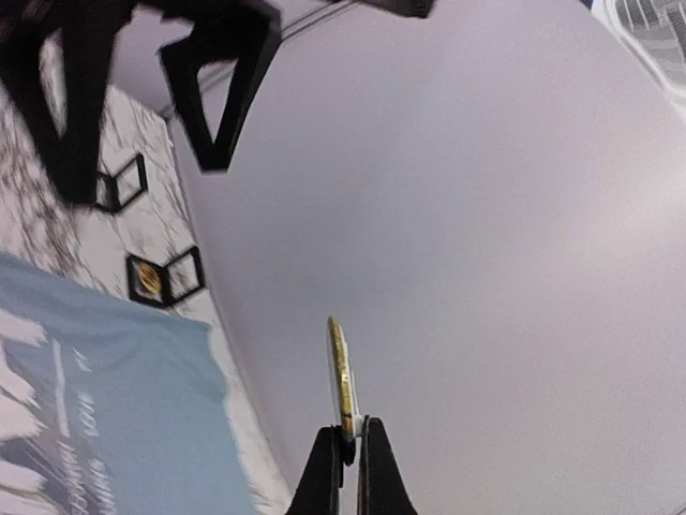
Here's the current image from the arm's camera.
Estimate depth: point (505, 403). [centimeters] around 48.5 centimeters
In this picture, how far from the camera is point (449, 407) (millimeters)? around 507 millimeters
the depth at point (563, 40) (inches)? around 22.2 inches
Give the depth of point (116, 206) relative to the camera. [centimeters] around 47.1 centimeters
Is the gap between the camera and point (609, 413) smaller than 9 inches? no
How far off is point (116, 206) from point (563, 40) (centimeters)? around 87.1 centimeters
